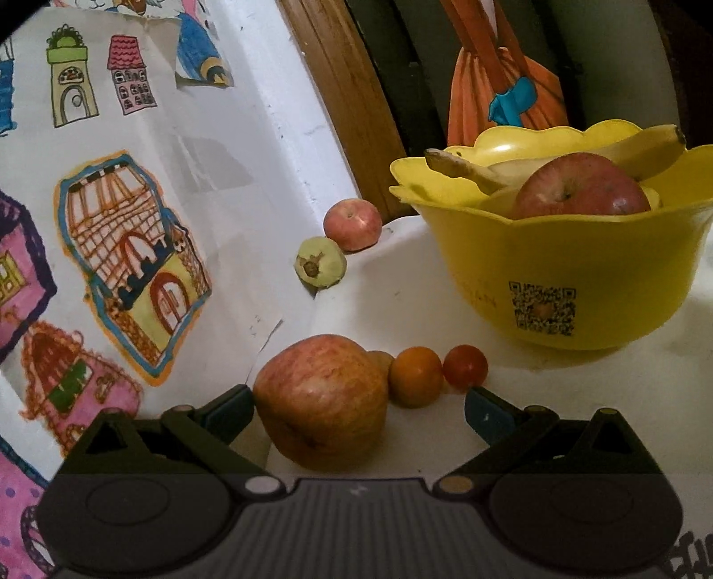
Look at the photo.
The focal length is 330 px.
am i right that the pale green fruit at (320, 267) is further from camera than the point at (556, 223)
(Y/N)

Y.

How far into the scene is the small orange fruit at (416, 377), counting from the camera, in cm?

16.2

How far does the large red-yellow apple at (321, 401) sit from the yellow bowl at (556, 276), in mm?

103

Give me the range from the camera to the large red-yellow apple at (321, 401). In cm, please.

12.5

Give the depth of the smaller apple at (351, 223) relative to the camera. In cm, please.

36.1

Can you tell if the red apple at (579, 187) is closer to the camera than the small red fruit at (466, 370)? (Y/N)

Y.

